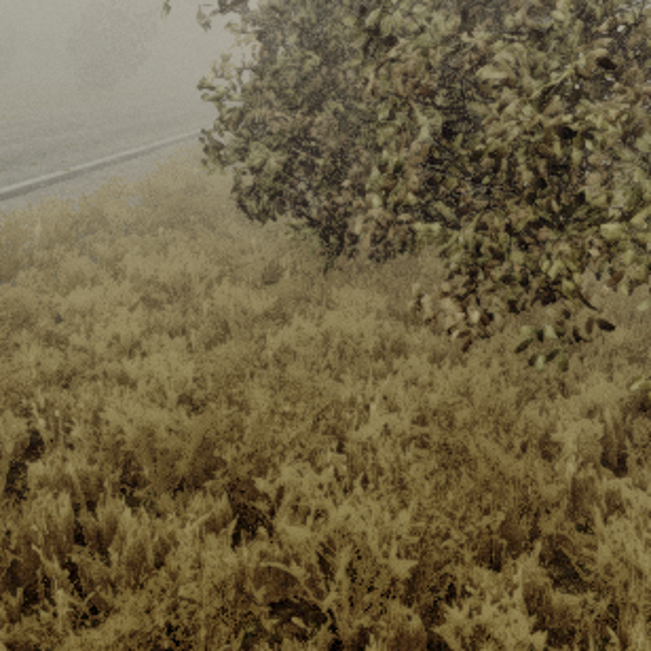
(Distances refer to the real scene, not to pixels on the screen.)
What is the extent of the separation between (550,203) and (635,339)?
2.66 meters

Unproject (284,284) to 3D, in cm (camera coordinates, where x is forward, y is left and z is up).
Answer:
(703, 37, 46)

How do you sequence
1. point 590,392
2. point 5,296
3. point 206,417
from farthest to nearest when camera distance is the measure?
1. point 5,296
2. point 590,392
3. point 206,417

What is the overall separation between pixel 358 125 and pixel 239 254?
2.74 meters

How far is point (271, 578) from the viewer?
389 centimetres

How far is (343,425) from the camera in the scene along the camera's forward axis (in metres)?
5.23

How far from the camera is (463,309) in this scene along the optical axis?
409 cm

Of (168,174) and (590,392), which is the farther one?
(168,174)

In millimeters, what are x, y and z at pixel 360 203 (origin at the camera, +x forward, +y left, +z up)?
(5707, -308, 1050)

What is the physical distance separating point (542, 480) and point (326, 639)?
1.29 meters

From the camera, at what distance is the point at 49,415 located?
5642 mm

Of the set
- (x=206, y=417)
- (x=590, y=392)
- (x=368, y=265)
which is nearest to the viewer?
(x=206, y=417)

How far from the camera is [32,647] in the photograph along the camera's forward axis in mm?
3729

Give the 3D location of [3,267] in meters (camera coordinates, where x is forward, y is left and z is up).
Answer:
(8.19, 3.43, 0.74)

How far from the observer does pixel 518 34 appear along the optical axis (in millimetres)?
4665

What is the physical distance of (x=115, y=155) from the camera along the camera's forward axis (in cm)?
1721

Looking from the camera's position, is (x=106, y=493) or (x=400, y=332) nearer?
(x=106, y=493)

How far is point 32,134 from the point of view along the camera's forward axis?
20.3 m

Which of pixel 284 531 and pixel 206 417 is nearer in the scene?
pixel 284 531

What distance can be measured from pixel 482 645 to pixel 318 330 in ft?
12.1

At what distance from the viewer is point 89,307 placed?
22.7ft
